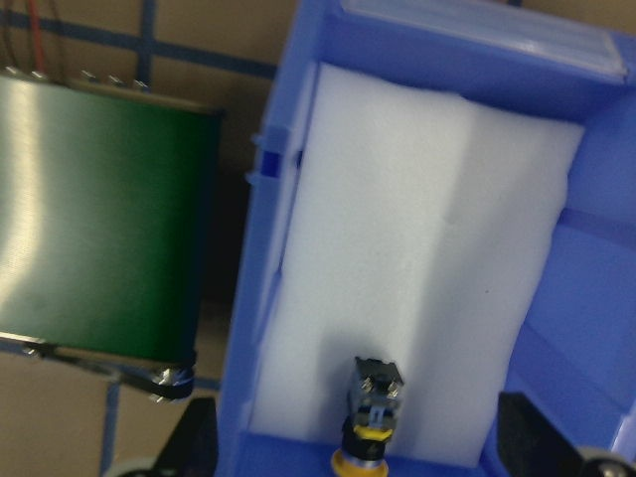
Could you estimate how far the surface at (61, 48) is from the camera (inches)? 12.2 inches
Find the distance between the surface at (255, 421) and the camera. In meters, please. 0.329 meters
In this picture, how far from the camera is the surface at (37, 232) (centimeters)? 26.3 centimeters
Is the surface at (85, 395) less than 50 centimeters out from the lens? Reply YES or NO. YES
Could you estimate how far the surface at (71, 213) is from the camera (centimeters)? 26.0 centimeters
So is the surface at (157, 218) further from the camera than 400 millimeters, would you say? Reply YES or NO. NO
